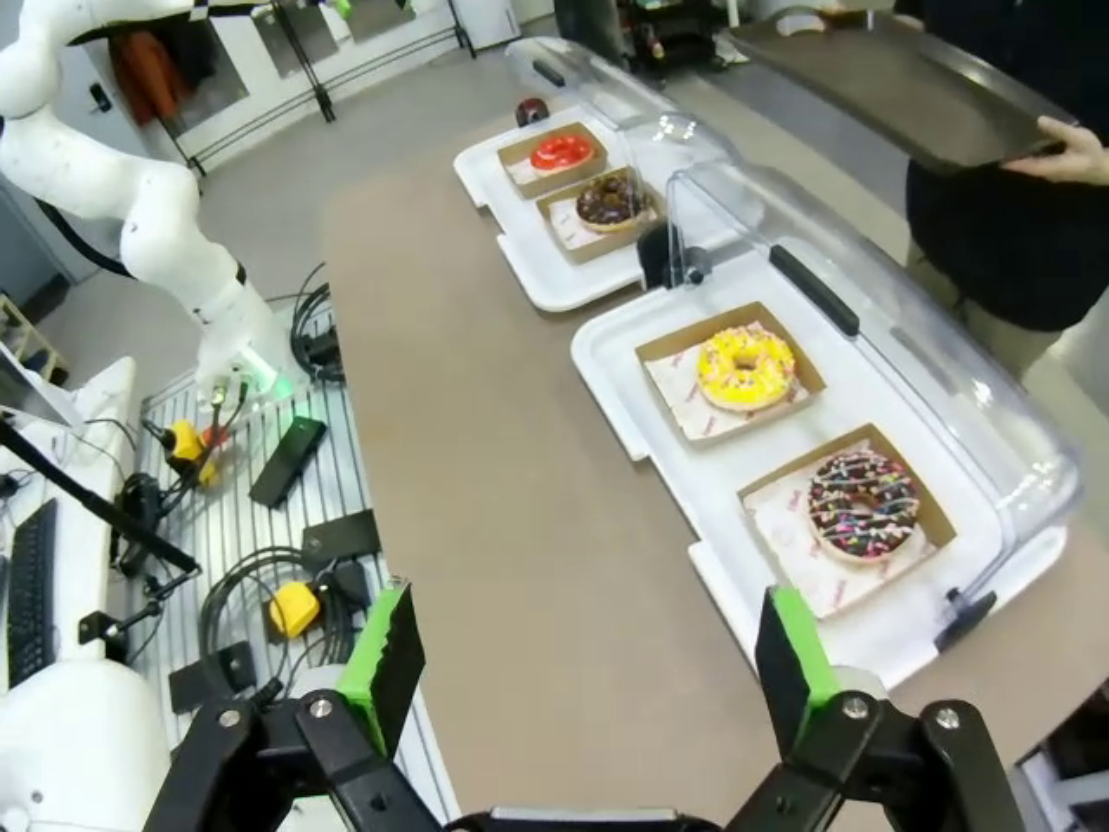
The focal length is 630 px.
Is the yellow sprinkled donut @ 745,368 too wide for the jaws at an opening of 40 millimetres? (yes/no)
yes

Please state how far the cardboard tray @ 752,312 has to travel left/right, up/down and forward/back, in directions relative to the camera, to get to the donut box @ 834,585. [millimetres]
21 millimetres right, 245 millimetres down and 157 millimetres back

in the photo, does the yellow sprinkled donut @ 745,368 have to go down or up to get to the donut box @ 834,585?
down

